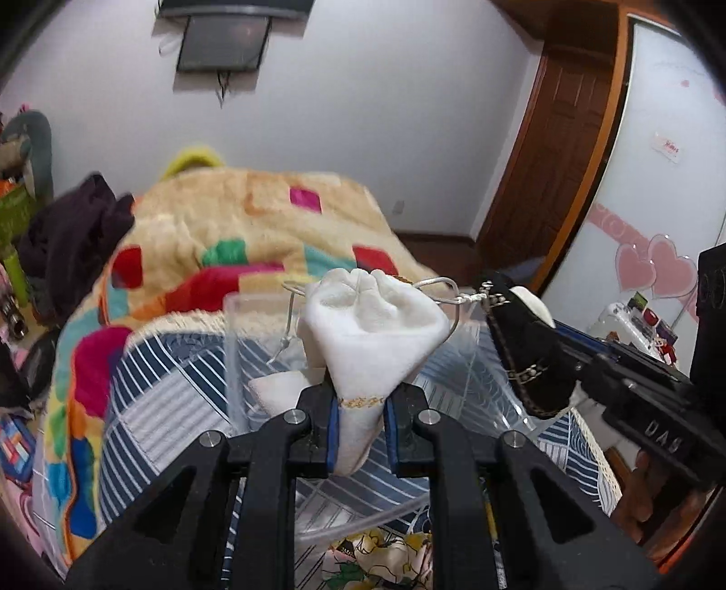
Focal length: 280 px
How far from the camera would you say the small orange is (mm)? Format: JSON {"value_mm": null}
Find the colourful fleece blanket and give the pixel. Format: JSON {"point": [236, 226]}
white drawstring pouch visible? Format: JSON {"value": true}
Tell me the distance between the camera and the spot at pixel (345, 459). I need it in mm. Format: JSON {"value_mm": 92}
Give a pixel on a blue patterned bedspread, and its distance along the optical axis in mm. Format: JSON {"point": [150, 408], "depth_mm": 157}
